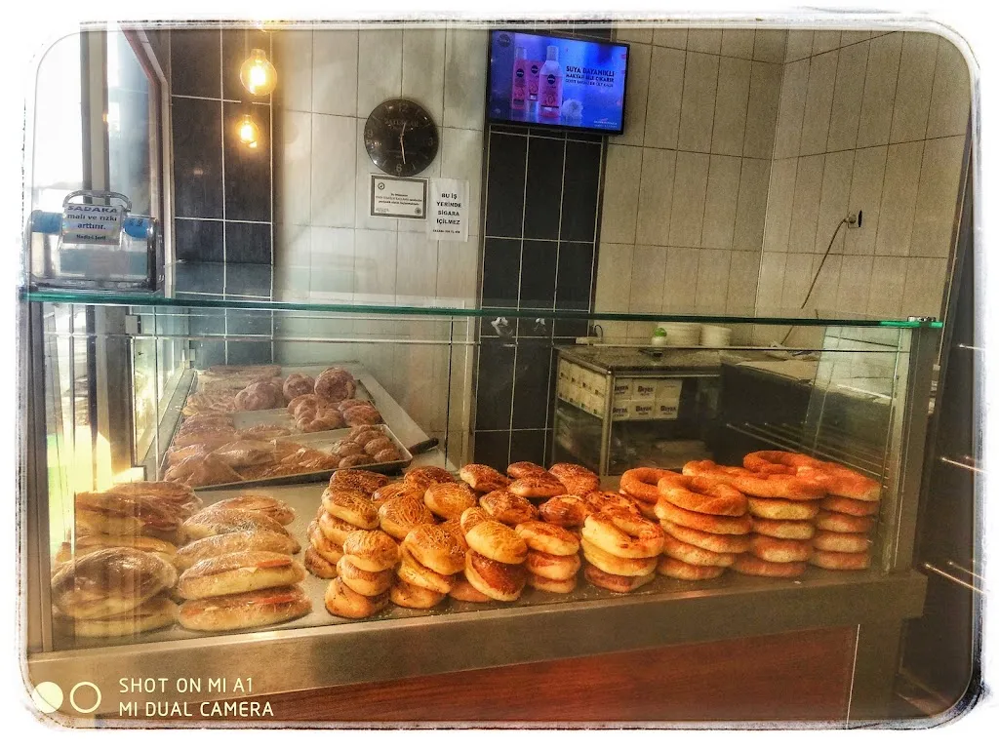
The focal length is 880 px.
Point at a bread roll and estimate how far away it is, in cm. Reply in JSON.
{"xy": [245, 610], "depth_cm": 135.1}
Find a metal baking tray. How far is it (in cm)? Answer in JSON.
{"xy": [325, 446], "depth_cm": 169.4}
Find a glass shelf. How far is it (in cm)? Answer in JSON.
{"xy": [397, 305], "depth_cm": 138.7}
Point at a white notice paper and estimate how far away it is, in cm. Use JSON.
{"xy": [449, 210], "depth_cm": 408.4}
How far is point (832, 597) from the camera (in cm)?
162.1
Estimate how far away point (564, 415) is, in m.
1.730
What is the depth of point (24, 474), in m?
1.234
